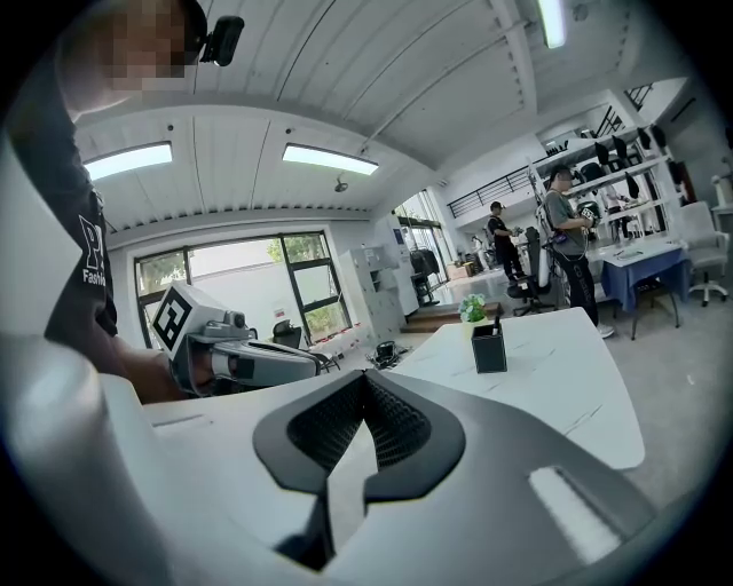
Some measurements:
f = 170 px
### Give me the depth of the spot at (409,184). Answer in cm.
305.0 centimetres

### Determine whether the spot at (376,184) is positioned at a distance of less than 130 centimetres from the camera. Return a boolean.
false

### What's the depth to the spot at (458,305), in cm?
310.9 centimetres

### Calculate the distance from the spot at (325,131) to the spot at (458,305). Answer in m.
3.424 metres

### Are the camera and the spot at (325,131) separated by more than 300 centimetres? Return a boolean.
false

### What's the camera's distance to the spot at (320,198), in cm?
289.1 centimetres

